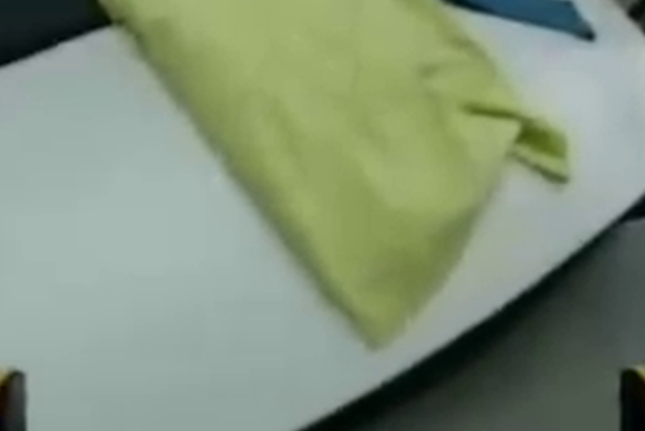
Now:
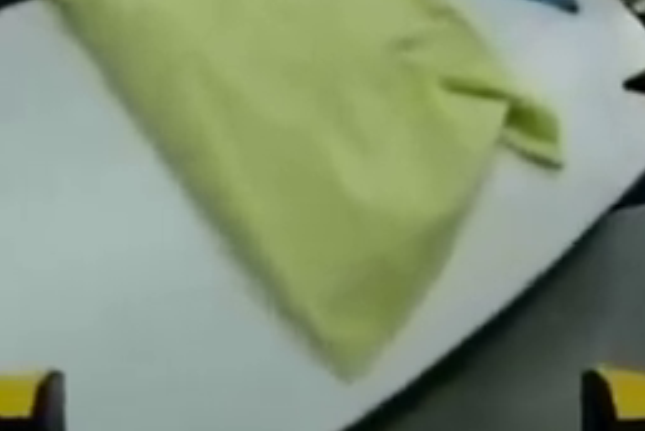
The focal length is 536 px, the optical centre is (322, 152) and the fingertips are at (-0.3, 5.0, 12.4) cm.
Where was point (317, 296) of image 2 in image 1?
[353, 282]
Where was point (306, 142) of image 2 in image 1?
[344, 157]
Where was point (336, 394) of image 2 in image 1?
[363, 361]
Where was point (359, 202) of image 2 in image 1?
[387, 207]
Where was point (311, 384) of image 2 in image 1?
[342, 352]
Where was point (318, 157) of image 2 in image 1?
[354, 169]
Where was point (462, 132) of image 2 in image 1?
[473, 148]
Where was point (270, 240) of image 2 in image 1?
[314, 234]
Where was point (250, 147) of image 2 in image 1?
[298, 158]
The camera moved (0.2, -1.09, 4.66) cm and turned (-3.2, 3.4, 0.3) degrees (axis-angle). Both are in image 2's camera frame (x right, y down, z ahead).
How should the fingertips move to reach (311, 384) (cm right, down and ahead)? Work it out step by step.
Same point in image 1: (342, 352)
Lens distortion: large, but it has little effect on this depth
Without the rotation = (342, 352) rotated by (3.2, -3.4, -0.3) degrees = (311, 318)
Shift in y = 318 − 384 = -66 px
Pixels from centre = 318 − 152 = 166 px
Depth = (focal length × move down − pixels from centre × move ahead) ÷ shift = (536 × (-1.09) − 166 × 4.66) ÷ (-66) = (-584.24 − 773.56) ÷ (-66) = -1357.8 ÷ (-66) = 20.6 cm
Right of the camera ≈ -0.5 cm
Down from the camera ≈ 9.5 cm
Offset = (right, down, depth) − fingertips = (-0.5, 9.5, 20.6) − (-0.3, 5.0, 12.4) = (-0.2, 4.5, 8.2) cm
Between the fingers? no
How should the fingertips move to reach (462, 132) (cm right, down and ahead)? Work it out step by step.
Same point in image 1: (473, 148)
Lens distortion: too large to triangulate
Depth by eye ≈ 29.9 cm
Right of the camera ≈ 8.0 cm
Down from the camera ≈ -1.1 cm
Offset = (right, down, depth) − fingertips = (8.0, -1.1, 29.9) − (-0.3, 5.0, 12.4) = (8.3, -6.1, 17.5) cm
Between the fingers? no
